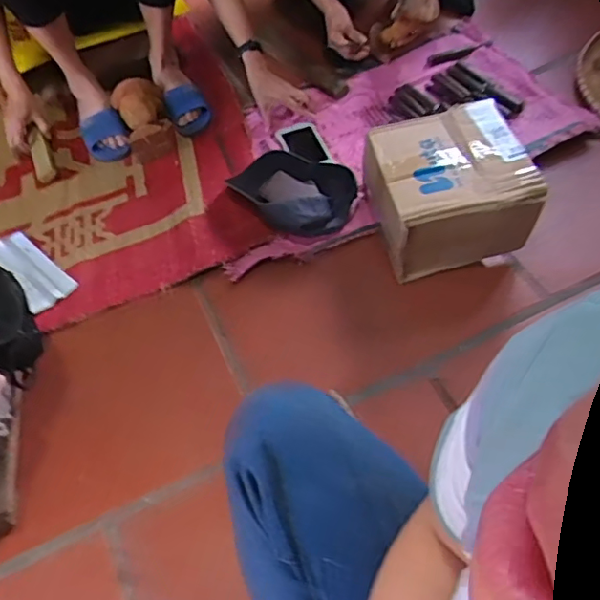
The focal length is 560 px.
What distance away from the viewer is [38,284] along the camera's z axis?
1.02m

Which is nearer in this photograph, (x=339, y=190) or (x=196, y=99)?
(x=339, y=190)

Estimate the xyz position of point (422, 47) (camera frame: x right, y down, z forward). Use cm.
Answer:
(27.8, -57.2, 126.9)

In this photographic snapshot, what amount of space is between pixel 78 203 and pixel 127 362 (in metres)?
0.41

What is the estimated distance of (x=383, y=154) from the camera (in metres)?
0.91

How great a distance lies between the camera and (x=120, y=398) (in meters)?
0.88

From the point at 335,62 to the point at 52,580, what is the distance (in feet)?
3.60

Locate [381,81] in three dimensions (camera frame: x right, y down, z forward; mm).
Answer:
(179, -479, 1230)

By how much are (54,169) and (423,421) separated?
885 millimetres

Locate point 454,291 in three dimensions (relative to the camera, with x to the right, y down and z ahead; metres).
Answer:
(0.262, -0.014, 0.952)

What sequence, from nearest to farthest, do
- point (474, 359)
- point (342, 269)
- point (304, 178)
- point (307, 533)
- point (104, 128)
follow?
point (307, 533) < point (474, 359) < point (342, 269) < point (304, 178) < point (104, 128)

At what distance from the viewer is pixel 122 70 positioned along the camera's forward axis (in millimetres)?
1361

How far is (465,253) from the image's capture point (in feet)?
3.00

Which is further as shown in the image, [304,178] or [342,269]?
[304,178]

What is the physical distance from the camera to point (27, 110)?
45.47 inches

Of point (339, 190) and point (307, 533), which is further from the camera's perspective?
point (339, 190)

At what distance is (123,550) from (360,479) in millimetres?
452

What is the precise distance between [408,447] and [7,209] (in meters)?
0.91

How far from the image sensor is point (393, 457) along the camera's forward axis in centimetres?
50.5

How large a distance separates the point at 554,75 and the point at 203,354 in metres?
0.93

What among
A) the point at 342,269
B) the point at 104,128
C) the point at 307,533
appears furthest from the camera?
the point at 104,128

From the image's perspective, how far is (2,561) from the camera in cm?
76.0

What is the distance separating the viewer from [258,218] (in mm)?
1047
